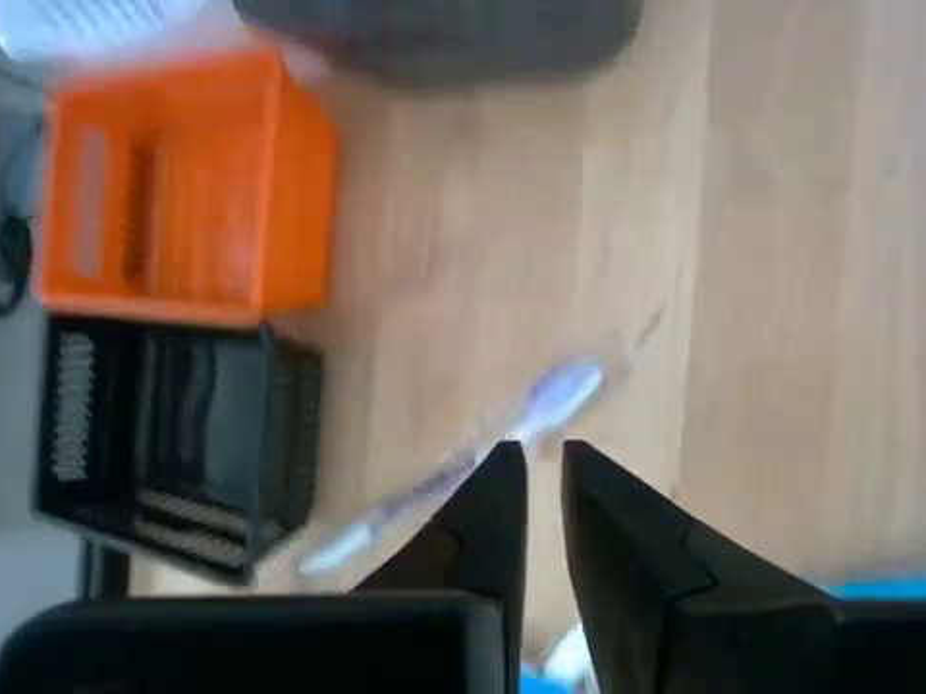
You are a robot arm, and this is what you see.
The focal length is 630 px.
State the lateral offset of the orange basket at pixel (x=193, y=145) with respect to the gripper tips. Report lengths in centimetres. 16.6 left
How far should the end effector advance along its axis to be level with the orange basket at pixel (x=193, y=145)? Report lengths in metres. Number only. 0.258
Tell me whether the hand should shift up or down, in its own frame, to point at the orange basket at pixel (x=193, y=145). up
